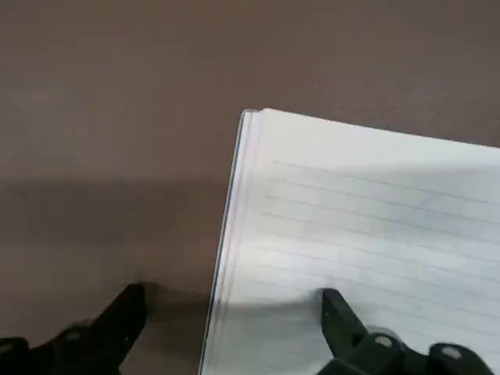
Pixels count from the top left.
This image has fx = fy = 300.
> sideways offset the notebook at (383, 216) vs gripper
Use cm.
Right: 6.7cm.
